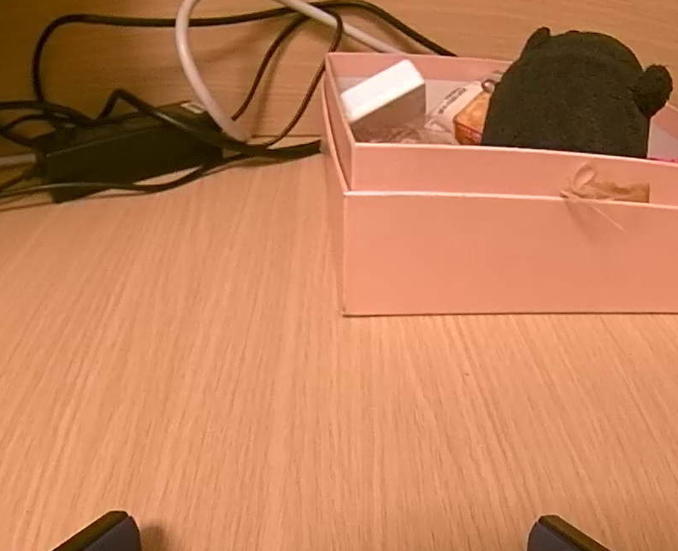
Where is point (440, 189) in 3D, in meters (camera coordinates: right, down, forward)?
(0.035, -0.031, 0.218)

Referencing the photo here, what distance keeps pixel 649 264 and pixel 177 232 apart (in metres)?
0.216

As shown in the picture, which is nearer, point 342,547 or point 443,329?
point 342,547

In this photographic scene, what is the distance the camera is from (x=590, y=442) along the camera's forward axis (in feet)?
0.592

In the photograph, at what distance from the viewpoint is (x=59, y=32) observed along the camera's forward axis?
39.3cm

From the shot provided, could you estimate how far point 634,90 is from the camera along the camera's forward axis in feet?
0.751

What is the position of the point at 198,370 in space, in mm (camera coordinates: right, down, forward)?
(-48, 32, 210)

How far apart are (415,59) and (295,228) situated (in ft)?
0.443

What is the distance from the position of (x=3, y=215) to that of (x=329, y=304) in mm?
219

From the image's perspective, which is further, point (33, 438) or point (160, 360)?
point (160, 360)

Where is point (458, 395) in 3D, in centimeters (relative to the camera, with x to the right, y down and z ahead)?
(3.9, 3.8, 20.0)

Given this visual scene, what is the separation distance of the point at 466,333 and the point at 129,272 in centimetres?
14.7

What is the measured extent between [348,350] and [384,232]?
44 mm

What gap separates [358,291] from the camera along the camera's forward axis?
0.234 metres

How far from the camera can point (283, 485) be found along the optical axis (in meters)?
0.165

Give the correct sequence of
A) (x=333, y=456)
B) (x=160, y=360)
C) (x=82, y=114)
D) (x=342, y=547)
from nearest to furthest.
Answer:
(x=342, y=547), (x=333, y=456), (x=160, y=360), (x=82, y=114)

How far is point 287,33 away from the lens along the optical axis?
40.3 cm

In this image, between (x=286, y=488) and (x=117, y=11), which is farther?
(x=117, y=11)

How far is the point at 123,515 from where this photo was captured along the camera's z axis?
122 mm

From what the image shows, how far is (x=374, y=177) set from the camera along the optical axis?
21.6 centimetres

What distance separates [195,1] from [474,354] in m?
0.258

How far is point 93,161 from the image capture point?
0.347 meters

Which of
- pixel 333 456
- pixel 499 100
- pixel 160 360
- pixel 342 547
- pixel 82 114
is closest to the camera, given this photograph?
pixel 342 547
